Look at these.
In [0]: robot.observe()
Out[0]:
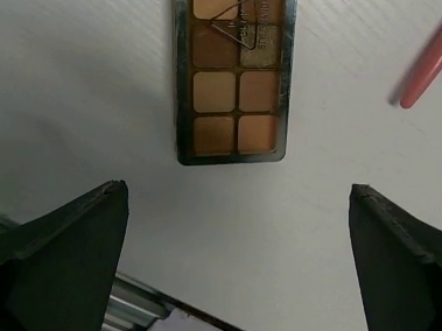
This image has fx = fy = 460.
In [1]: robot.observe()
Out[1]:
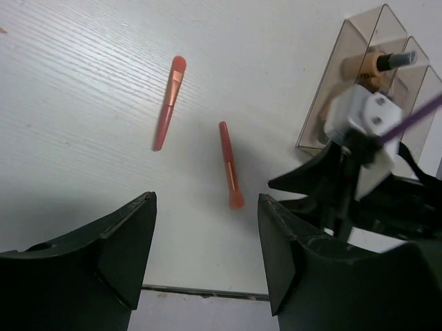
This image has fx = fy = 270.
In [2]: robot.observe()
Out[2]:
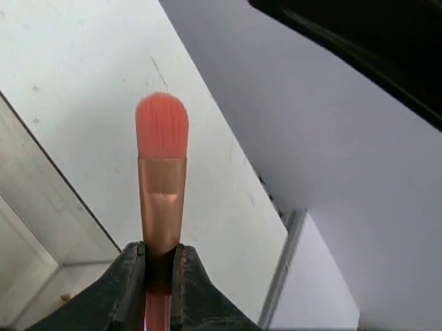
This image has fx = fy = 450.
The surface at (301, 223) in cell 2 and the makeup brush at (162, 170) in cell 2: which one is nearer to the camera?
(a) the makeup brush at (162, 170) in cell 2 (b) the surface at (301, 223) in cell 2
a

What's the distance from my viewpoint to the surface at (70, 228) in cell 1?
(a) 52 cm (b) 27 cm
b

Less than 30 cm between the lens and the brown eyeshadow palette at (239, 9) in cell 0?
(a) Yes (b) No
a

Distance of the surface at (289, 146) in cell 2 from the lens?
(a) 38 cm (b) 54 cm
b

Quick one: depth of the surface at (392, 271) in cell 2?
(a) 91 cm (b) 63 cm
b

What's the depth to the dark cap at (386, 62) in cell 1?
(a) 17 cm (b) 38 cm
b

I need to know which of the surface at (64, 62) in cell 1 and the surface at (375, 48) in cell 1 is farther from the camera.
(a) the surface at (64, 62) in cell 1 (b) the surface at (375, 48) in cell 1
b

